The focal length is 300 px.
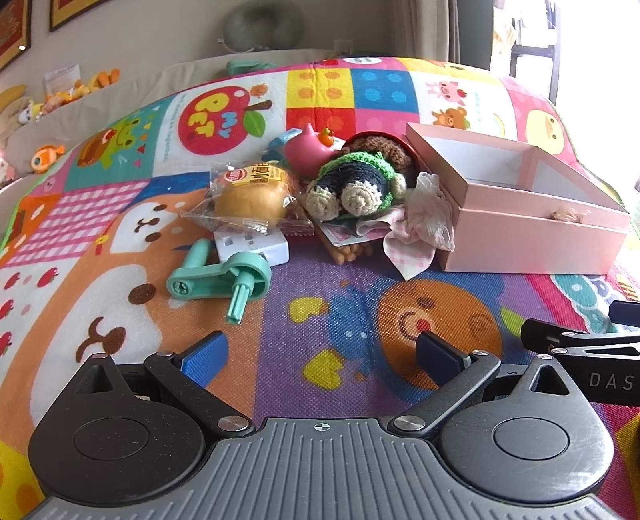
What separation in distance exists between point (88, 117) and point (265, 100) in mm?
1123

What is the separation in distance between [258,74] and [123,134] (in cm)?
25.0

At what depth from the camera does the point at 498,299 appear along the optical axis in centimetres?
18.1

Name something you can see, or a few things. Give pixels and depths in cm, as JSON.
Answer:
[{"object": "checked cloth", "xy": [415, 241], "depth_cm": 19.9}, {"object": "pink toy", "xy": [308, 150], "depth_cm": 25.3}, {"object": "wrapped bun", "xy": [251, 194], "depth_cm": 19.6}, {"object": "crocheted doll", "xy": [352, 187], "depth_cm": 17.6}, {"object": "white power strip", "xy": [256, 244], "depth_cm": 20.2}]

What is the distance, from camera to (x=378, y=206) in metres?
0.181

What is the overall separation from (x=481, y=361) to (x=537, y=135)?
55.5cm

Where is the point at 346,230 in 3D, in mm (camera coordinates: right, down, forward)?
(17, -23, 199)

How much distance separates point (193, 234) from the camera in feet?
0.815

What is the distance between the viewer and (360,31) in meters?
0.963

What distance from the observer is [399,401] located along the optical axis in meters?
0.130

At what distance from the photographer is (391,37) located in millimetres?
867

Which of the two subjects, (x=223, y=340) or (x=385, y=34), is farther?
(x=385, y=34)

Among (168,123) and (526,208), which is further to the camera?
(168,123)

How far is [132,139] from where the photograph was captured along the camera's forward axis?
38.1cm

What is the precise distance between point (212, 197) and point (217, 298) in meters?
0.077

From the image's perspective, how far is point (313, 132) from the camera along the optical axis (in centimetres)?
25.4

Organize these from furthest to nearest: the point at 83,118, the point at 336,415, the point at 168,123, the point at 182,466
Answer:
the point at 83,118 → the point at 168,123 → the point at 336,415 → the point at 182,466

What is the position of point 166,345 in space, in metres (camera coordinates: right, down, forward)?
(-0.091, 0.047, 0.154)
